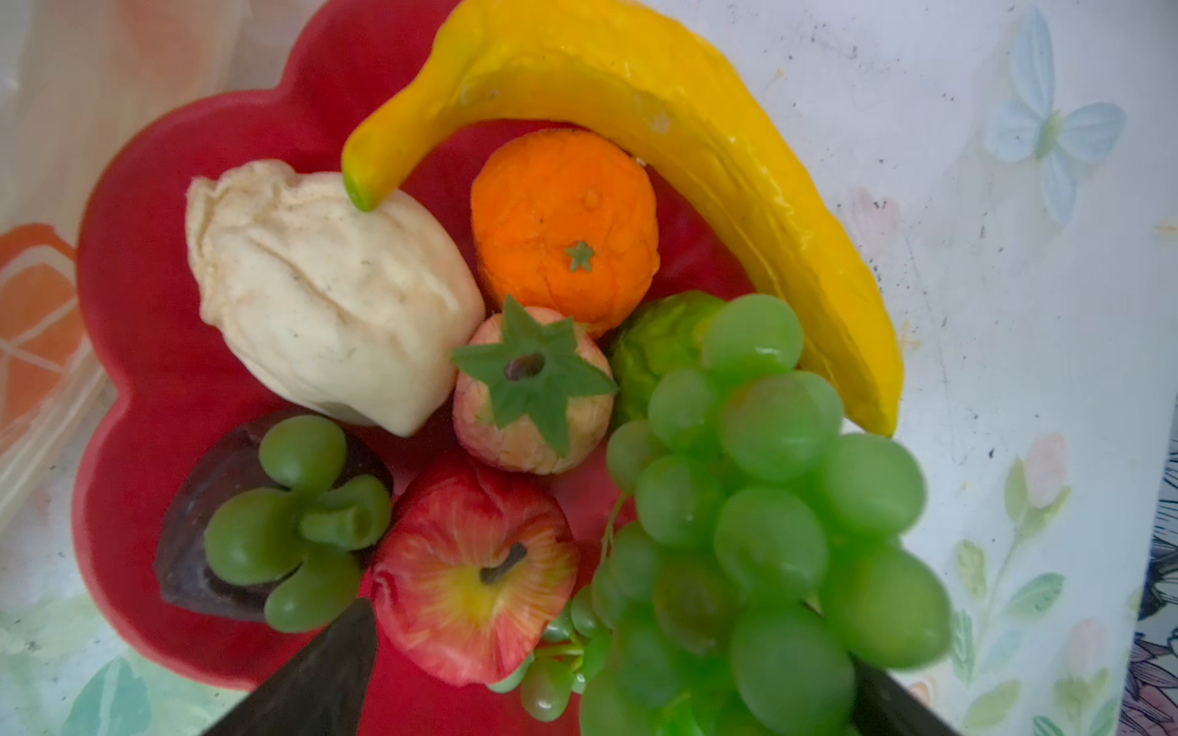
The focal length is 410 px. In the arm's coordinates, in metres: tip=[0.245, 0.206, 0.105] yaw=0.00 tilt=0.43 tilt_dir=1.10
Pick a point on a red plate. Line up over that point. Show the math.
Red plate: at (127, 267)
Where the gripper would land: (552, 561)
Error right in the image ≈ -0.110 m
Error up in the image ≈ 0.080 m
Image right, in the arm's axes = (cos(yaw), sin(yaw)) = (cos(0.00), sin(0.00)) = (1.000, 0.000)
Image up, in the arm's axes = (-sin(yaw), cos(yaw)) = (0.000, 1.000)
Move = error right * image right + error up * image up = -0.110 * (1.000, 0.000) + 0.080 * (0.000, 1.000) = (-0.110, 0.080) m
New position = tip + move = (0.245, 0.206) + (-0.110, 0.080) = (0.135, 0.286) m
Length of the move = sqrt((-0.110)^2 + 0.080^2) = 0.136 m
Lined up to begin with (within 0.02 m)? 0.136 >= 0.02, so no
